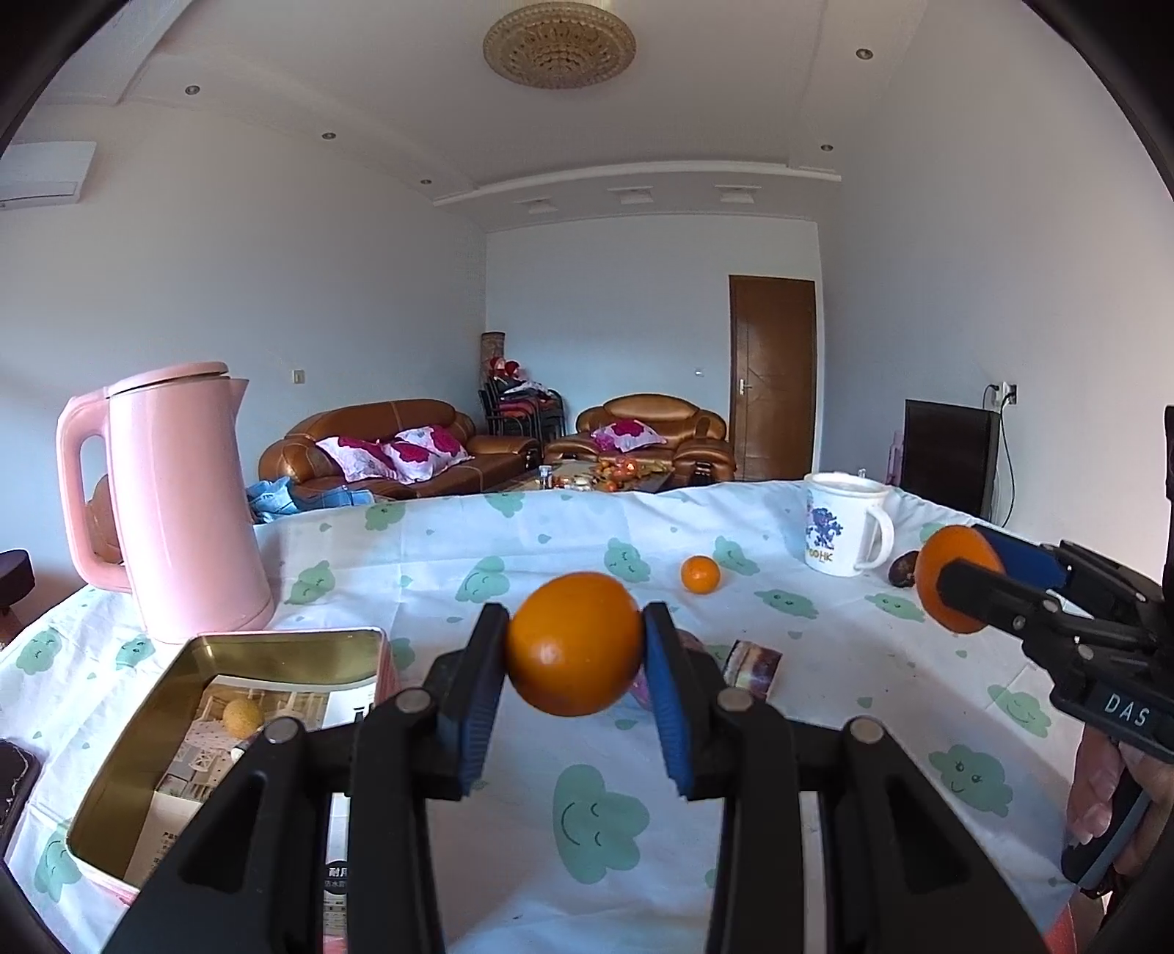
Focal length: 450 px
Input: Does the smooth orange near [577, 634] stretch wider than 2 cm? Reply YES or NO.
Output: YES
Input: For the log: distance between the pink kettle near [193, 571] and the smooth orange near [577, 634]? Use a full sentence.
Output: Between the pink kettle near [193, 571] and the smooth orange near [577, 634], the distance is 339 mm.
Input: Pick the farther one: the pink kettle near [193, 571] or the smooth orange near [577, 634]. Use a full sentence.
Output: For the pink kettle near [193, 571] versus the smooth orange near [577, 634], the deeper object is the pink kettle.
